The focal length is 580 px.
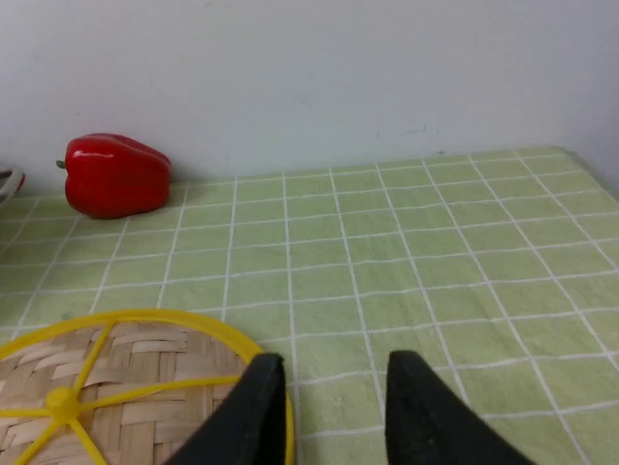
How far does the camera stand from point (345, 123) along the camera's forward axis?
0.583 metres

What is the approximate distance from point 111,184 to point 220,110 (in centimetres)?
12.7

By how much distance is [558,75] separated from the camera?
57.3 centimetres

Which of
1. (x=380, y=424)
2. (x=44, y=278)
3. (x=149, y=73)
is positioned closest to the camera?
(x=380, y=424)

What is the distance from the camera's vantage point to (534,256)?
444 mm

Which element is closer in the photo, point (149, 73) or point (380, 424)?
point (380, 424)

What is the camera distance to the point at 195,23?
0.525 metres

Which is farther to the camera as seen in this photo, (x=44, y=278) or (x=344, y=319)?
(x=44, y=278)

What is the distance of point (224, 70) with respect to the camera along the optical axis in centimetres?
54.9

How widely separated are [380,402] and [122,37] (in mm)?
393

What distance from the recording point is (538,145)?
61.1 centimetres

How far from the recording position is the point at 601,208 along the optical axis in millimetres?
499

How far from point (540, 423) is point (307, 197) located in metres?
0.303

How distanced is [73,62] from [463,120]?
0.375m

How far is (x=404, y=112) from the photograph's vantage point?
582mm

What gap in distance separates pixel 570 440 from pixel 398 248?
20.2 cm

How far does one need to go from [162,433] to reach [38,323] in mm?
182

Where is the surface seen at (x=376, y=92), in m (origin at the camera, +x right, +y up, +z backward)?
(0.065, 0.135, -0.569)

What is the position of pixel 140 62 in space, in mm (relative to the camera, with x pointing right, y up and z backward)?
(-154, 155, -540)

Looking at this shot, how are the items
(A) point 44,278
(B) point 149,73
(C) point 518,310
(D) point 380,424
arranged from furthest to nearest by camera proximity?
(B) point 149,73 → (A) point 44,278 → (C) point 518,310 → (D) point 380,424

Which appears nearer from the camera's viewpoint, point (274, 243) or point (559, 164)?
point (274, 243)

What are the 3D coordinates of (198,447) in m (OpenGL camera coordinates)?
(-0.016, -0.030, -0.082)

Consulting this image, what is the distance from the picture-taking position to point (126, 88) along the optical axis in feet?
1.808
